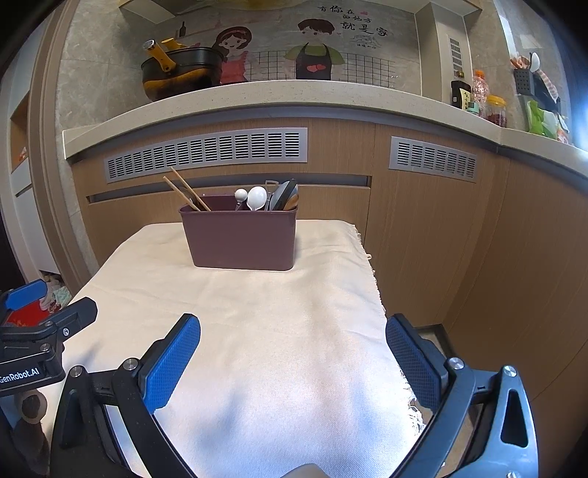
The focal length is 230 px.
- Find the distance between the surface at column 381, row 191 and the camera.
- around 50.1 centimetres
- What's the range from the camera to the surface at column 452, row 175?
- around 46.2 centimetres
- Camera distance of the surface at column 178, row 285?
- around 32.9 centimetres
- Now determine: the surface at column 407, row 228 or the surface at column 441, row 286, which is farther from the camera?
- the surface at column 441, row 286
- I'd like the distance from the camera to the surface at column 301, row 147.
- around 46.2 centimetres
- Find the depth of the surface at column 103, row 235.
- around 58.5 centimetres
